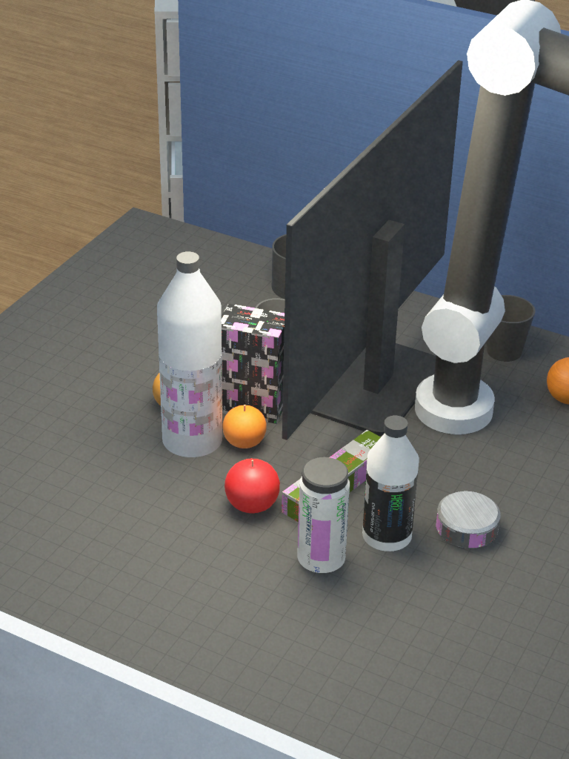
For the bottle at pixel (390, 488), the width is 7 cm.
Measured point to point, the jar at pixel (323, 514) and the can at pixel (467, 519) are 22 cm apart.
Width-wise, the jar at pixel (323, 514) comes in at 6 cm.
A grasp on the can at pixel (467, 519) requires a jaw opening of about 8 cm.
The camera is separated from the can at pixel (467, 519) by 197 cm.
